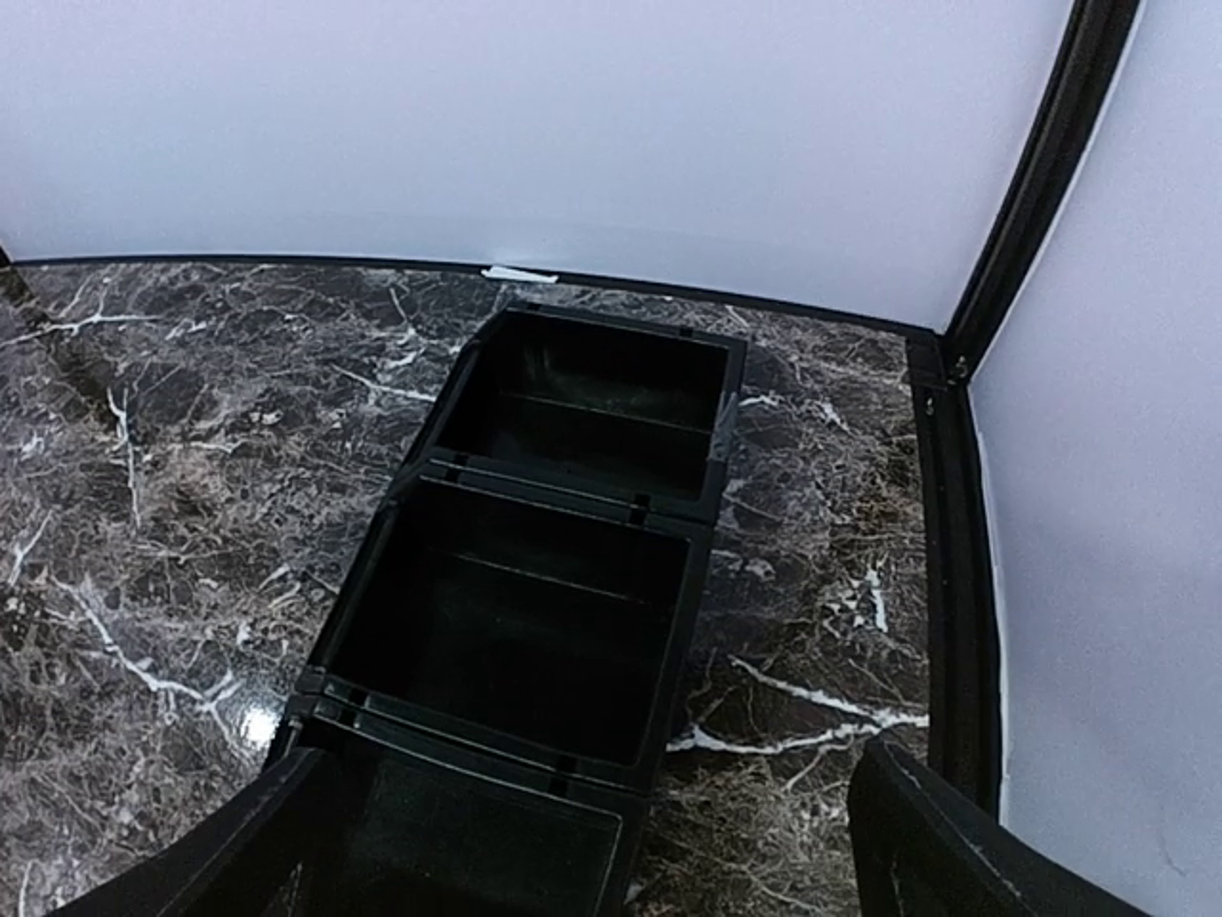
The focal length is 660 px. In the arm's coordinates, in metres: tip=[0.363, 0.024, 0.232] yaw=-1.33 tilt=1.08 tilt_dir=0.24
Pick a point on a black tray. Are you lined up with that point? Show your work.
Black tray: at (506, 621)
Where the gripper would land if it went straight down: (599, 840)
Gap right in the image ≈ -0.049 m
Gap up in the image ≈ 0.119 m
Image right, in the arm's axes = (cos(yaw), sin(yaw)) = (cos(-1.33), sin(-1.33)) = (0.238, -0.971)
Image up, in the arm's axes = (-sin(yaw), cos(yaw)) = (0.971, 0.238)
Move = gap right × image right + gap up × image up = -0.049 × (0.238, -0.971) + 0.119 × (0.971, 0.238) = (0.104, 0.076) m
Target = tip + move = (0.363, 0.024) + (0.104, 0.076) = (0.467, 0.100) m
Distance to move = √(0.104² + 0.076²) = 0.129 m
Lined up (within 0.02 m)? 0.129 ≥ 0.02, so no
